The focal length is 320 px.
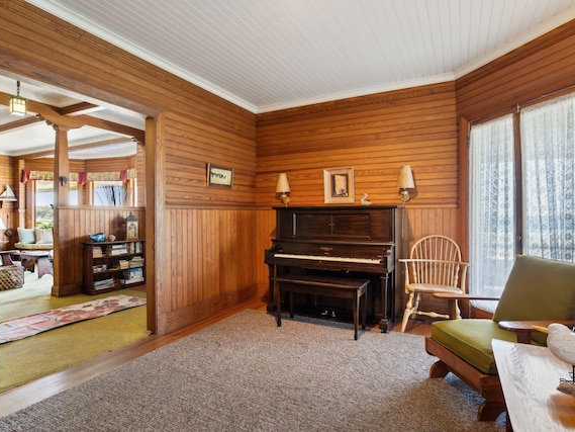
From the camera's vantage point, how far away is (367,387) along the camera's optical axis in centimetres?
223

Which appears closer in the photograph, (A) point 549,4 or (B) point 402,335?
(A) point 549,4

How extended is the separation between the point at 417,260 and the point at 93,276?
483 centimetres

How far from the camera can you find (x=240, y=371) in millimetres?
2498

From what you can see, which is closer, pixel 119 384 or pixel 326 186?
pixel 119 384

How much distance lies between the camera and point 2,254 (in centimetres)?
599

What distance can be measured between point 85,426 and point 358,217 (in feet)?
9.61

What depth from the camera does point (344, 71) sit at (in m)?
3.62

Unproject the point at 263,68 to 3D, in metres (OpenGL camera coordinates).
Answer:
(-0.27, 1.65, -3.56)

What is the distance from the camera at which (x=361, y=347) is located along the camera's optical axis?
2936 millimetres

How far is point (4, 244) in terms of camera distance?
27.9 feet

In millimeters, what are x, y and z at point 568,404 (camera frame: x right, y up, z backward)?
(1038, -694, -1126)

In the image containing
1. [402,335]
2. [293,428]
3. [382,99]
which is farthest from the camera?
[382,99]

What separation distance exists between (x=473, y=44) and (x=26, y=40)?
148 inches

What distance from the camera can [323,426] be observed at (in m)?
1.83

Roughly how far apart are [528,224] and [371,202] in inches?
66.7

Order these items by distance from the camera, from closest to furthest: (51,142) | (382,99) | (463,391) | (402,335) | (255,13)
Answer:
(463,391)
(255,13)
(402,335)
(382,99)
(51,142)

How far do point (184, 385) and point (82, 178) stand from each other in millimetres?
8861

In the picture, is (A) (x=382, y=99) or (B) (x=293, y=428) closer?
(B) (x=293, y=428)

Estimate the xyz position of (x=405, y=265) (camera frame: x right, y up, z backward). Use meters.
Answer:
(1.35, -0.57, -3.56)

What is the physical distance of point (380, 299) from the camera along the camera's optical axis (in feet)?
11.6

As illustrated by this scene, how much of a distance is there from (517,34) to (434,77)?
3.08 feet

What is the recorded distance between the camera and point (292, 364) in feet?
8.55
